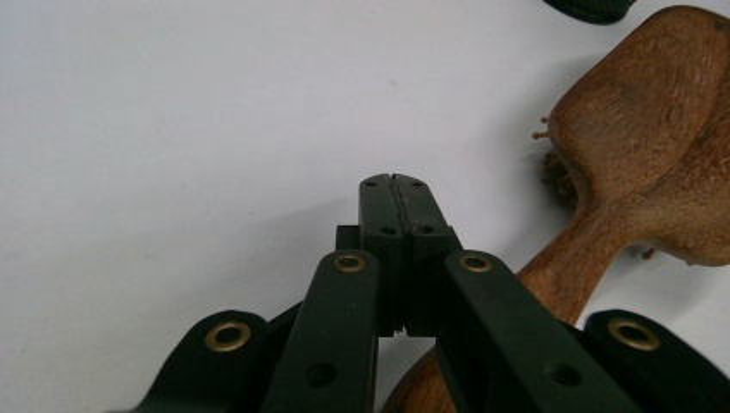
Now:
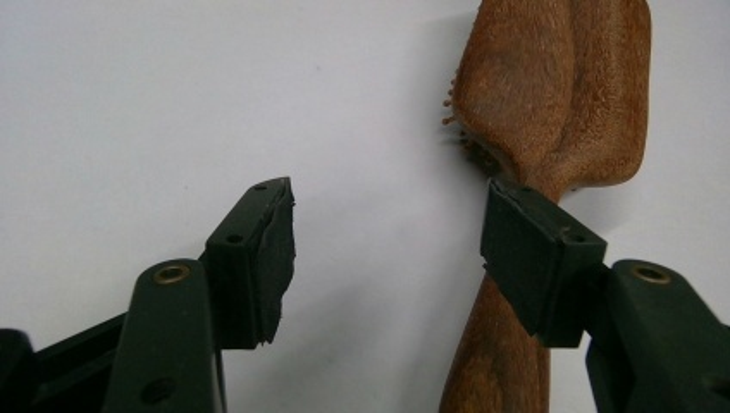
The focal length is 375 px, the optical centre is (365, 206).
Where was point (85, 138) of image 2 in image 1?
[137, 140]
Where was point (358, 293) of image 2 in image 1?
hidden
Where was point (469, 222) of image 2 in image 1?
hidden
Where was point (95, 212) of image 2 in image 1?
[149, 233]
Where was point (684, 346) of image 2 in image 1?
on the gripper
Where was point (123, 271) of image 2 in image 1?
[180, 309]
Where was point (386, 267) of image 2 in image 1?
hidden
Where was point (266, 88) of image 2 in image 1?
[337, 100]
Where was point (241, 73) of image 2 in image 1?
[310, 79]
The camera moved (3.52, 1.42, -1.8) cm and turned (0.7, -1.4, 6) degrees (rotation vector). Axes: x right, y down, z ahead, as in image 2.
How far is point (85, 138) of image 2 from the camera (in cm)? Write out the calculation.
Same point in image 1: (137, 140)
Lens distortion: small
Corrected for the turn = (137, 140) rotated by (-0.7, 1.4, -6) degrees = (144, 169)
Disparity in x = 144 - 85 = 59 px
Pixels from centre = 144 - 365 = -221 px
Depth = (focal length * move right - pixels from centre * move ahead) / disparity = (375 * 3.52 - (-221) * (-1.8)) / 59 = (1320 - 397.8) / 59 = 922.2 / 59 = 15.6 cm
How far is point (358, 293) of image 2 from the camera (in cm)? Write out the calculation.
Same point in image 1: hidden, so can't triangulate
Depth ≈ 13.6 cm
